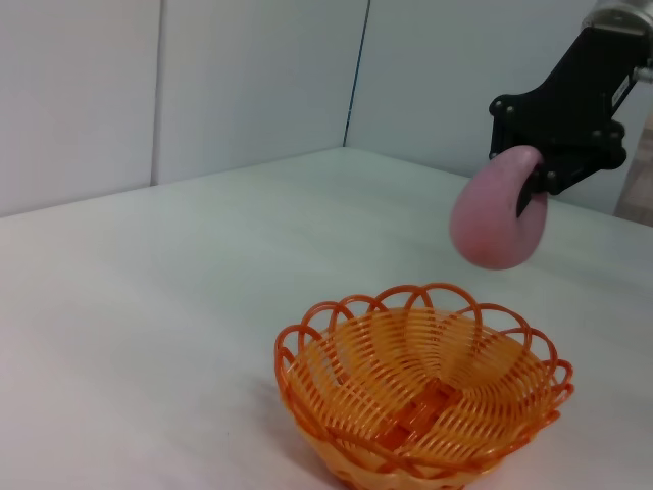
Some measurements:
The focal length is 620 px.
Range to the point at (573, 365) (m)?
0.380

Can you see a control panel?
no

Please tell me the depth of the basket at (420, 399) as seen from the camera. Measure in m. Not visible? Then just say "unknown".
0.305

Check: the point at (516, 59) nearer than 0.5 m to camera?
no

